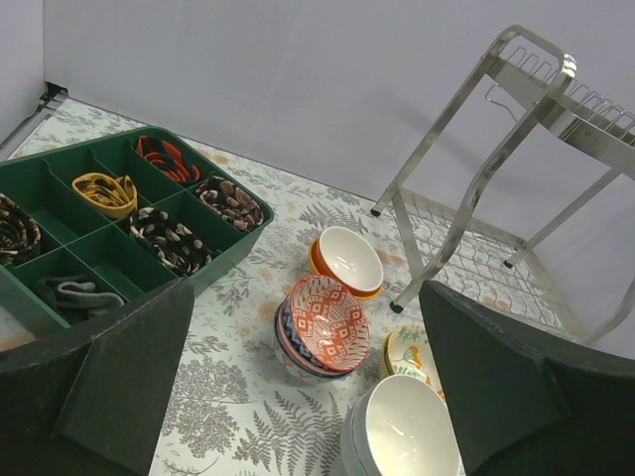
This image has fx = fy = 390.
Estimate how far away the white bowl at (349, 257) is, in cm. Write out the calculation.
Real size ≈ 11.9 cm
Edges: (323, 231), (379, 287)
Size in pixels = √((379 − 323)² + (287 − 231)²) = 79 px
Depth = focal length × real size ÷ size in pixels = 390 × 11.9 ÷ 79 = 58.7 cm
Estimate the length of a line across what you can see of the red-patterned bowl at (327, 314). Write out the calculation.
Real size ≈ 11.7 cm
Edges: (301, 280), (358, 365)
Size in pixels = √((358 − 301)² + (365 − 280)²) = 102 px
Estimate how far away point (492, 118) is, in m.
0.803
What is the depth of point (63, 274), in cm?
39.8
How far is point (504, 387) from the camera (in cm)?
8.7
